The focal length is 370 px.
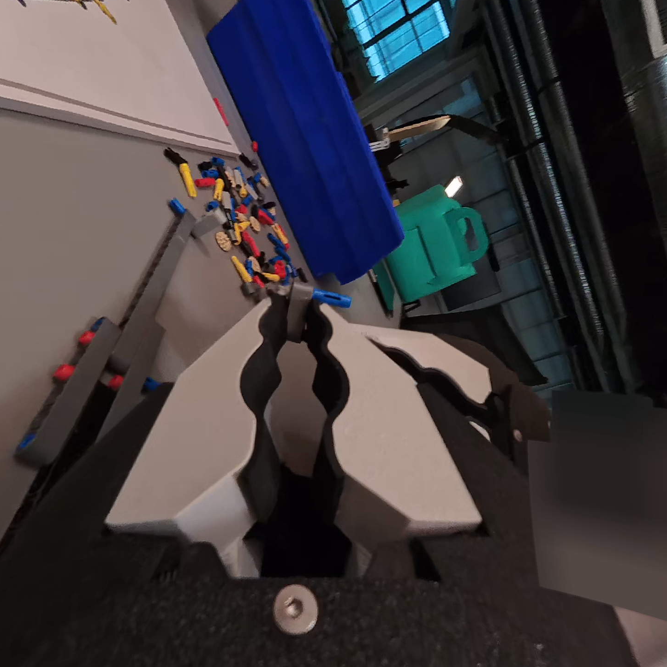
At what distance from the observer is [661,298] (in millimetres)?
4412

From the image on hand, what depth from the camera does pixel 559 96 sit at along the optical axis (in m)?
4.753

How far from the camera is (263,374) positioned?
0.100 metres

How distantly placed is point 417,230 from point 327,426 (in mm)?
1284

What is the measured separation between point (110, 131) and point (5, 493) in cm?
17.3

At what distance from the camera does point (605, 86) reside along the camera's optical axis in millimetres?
4163

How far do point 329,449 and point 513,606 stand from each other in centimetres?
3.8

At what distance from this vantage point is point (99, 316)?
13.4 cm

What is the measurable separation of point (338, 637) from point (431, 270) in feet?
4.438

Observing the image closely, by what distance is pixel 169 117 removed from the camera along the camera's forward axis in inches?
9.28

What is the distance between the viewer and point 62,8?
176 mm

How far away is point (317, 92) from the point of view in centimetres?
36.9

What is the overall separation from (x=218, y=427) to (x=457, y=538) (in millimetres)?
51

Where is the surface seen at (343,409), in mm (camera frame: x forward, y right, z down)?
(88, 2, 19)

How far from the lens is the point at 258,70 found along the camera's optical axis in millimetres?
375

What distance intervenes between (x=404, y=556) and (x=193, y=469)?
42 millimetres

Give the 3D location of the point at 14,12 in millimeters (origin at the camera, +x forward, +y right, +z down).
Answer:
(145, -130, -129)

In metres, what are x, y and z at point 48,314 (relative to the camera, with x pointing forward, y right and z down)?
(0.115, -0.095, -0.006)
